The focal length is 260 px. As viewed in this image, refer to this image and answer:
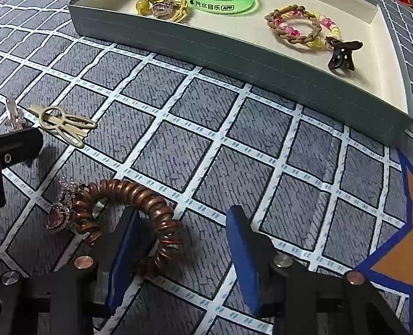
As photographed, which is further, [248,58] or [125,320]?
[248,58]

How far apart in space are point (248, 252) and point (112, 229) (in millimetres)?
74

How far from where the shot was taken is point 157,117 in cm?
15.6

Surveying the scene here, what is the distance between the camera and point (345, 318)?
0.059m

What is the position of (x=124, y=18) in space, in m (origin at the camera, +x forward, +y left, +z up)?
(0.160, 0.060, 0.111)

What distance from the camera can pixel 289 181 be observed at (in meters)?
0.143

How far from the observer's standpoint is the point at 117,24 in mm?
167

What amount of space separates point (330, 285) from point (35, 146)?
161 millimetres

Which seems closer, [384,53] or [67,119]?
[67,119]

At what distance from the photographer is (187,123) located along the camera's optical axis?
6.10 inches

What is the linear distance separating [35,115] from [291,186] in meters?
0.177

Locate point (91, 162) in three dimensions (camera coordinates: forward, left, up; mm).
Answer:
(141, 68, 2)

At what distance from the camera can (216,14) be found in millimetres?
209

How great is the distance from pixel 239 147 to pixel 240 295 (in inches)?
3.28

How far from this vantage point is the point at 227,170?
0.144 metres

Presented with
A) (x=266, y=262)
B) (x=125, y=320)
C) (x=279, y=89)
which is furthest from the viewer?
(x=279, y=89)

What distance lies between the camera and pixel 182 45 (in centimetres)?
16.7
